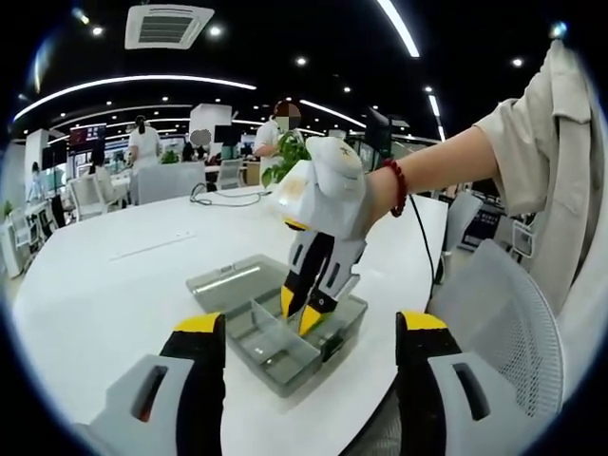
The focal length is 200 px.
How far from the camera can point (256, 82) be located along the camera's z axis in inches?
148.41

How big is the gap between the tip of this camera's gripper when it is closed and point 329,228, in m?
0.07

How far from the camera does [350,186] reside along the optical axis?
0.435 ft

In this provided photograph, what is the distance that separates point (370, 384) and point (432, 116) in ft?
20.67

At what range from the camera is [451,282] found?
0.28 metres

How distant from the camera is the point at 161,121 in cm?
436.4

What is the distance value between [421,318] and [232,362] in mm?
207

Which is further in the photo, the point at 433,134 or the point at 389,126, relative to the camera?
the point at 433,134

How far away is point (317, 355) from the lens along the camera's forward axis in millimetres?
166

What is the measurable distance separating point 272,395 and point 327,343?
85 millimetres

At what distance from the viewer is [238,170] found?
298.4cm

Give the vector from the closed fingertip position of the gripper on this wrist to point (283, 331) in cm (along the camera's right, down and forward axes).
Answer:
(-3.1, 5.6, 8.2)

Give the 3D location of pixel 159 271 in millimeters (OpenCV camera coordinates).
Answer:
(-312, 92, 324)

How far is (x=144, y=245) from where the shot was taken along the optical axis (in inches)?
16.06

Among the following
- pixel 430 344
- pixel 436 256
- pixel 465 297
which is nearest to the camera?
pixel 430 344

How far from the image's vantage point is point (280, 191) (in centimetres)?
15.3

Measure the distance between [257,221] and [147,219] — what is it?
0.46 meters

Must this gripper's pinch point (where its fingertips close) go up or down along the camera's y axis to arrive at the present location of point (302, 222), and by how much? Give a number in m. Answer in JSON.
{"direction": "up", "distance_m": 0.062}

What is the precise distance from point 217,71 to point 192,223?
435.0cm

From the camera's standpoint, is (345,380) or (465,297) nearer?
(345,380)

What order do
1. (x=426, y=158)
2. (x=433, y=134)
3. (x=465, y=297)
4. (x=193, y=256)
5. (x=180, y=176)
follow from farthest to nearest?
(x=433, y=134)
(x=180, y=176)
(x=193, y=256)
(x=465, y=297)
(x=426, y=158)

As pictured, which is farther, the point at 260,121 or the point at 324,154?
the point at 260,121

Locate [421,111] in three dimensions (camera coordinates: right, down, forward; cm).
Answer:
(311.8, -320.3, 423.3)

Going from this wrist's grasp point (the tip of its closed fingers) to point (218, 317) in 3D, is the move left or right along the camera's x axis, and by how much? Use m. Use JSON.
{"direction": "left", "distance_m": 0.053}

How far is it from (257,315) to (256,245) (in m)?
0.27

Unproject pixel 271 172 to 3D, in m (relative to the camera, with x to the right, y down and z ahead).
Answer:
(-0.136, -0.197, 0.697)

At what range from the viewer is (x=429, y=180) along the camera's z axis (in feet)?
0.58
